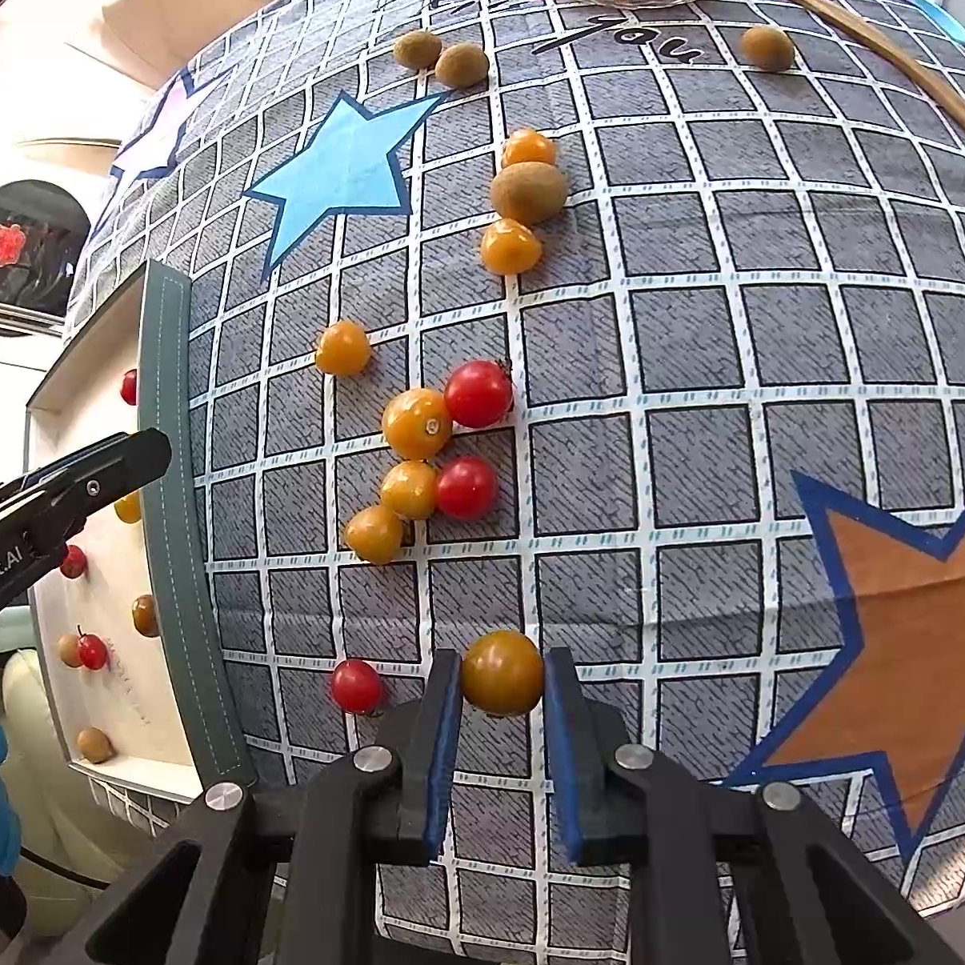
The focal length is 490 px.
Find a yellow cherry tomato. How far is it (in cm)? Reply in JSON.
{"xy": [502, 672], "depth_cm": 11.4}
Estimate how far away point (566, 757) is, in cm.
8.1
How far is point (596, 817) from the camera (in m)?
0.067
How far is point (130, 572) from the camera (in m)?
0.233
